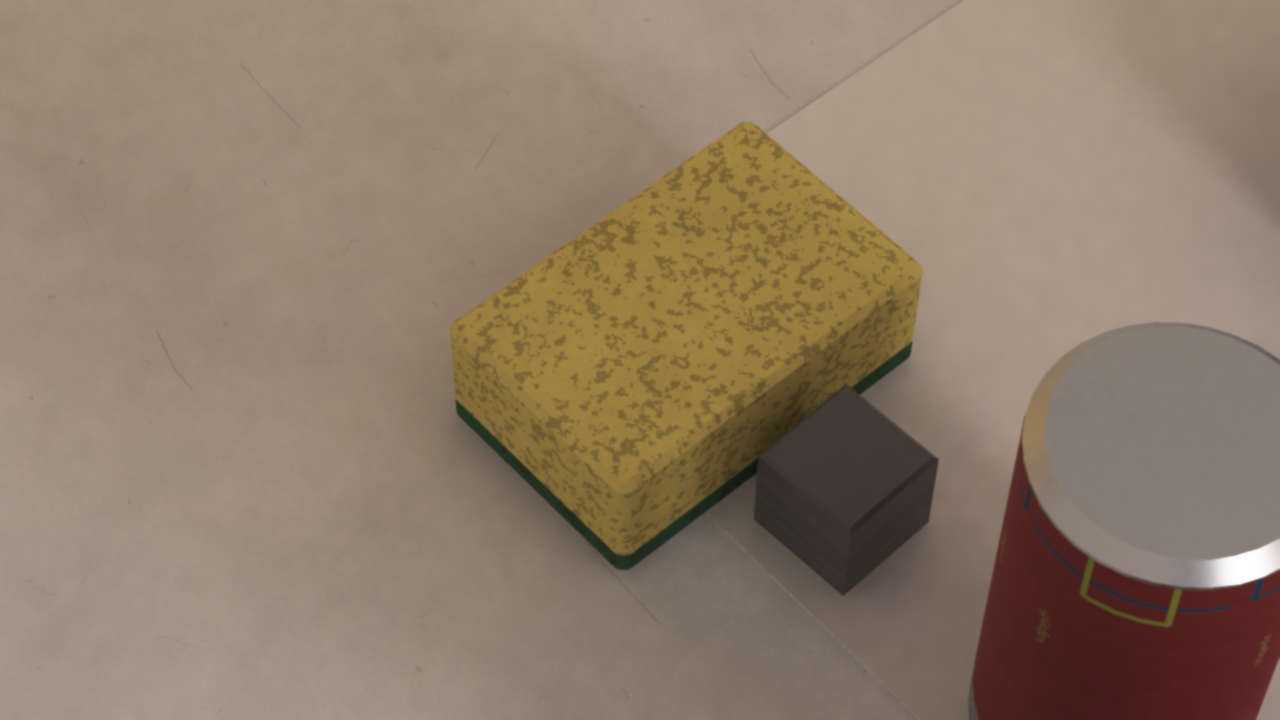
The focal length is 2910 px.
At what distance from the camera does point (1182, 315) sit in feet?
2.524

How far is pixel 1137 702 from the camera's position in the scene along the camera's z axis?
623 mm

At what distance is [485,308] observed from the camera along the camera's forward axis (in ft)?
2.367

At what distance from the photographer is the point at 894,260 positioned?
73.1 centimetres

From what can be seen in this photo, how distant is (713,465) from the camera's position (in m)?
0.716

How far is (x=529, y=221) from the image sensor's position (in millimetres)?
787

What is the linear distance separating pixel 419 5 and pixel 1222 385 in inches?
12.19

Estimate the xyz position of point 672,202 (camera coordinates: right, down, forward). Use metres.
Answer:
(0.008, -0.040, 0.741)

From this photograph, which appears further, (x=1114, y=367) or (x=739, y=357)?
(x=739, y=357)

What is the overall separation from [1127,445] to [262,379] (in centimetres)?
25.4

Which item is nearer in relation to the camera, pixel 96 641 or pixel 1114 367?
pixel 1114 367

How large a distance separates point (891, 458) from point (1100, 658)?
106 millimetres

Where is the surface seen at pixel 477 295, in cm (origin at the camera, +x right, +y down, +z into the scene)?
(-4.3, -1.7, 77.2)

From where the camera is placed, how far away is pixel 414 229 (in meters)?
0.785

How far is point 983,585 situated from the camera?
0.721 meters

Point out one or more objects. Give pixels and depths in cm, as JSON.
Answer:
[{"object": "block", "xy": [844, 489], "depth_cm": 70.0}]

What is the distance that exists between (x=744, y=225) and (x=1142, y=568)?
0.186 meters
